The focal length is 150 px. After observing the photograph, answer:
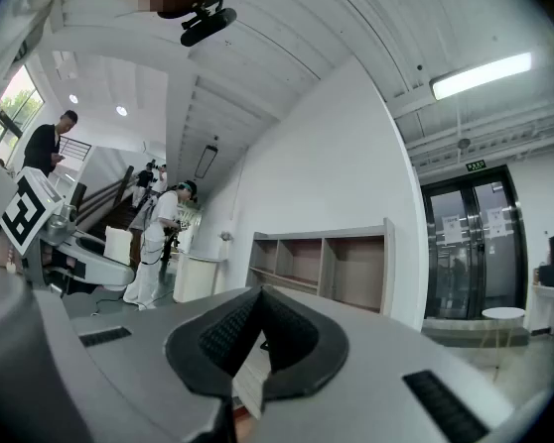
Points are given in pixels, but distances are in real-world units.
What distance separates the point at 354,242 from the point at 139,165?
5990mm

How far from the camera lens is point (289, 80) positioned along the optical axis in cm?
124.0

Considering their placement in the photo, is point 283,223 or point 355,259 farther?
point 283,223

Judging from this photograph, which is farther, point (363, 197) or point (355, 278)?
point (363, 197)

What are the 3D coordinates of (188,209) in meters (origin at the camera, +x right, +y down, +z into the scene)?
(-3.424, -0.433, 5.175)

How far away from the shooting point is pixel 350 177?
0.754 metres

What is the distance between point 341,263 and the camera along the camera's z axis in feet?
2.239

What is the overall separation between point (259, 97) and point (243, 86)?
0.220 m

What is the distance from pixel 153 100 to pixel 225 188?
2594 mm

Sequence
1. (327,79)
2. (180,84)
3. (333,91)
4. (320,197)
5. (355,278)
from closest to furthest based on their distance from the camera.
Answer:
(355,278) < (320,197) < (333,91) < (327,79) < (180,84)

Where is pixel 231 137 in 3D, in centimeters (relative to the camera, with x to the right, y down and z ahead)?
(-72.8, -138.9, 216.8)

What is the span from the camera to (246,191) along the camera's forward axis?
6.112 feet

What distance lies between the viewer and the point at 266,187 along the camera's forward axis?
4.832 feet

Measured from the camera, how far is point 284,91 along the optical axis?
1.369 metres

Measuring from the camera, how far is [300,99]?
4.612ft

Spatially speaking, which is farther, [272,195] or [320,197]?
[272,195]

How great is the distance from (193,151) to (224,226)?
175.2cm

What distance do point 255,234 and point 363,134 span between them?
992 millimetres

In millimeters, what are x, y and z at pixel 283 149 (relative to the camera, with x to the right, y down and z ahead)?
(74, -730, 1412)

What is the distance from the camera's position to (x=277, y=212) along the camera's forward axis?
1216 millimetres

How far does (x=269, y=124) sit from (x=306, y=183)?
57.10 inches

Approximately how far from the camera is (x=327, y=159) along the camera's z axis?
92.3 cm

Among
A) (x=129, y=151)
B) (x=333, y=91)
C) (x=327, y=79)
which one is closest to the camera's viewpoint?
(x=333, y=91)
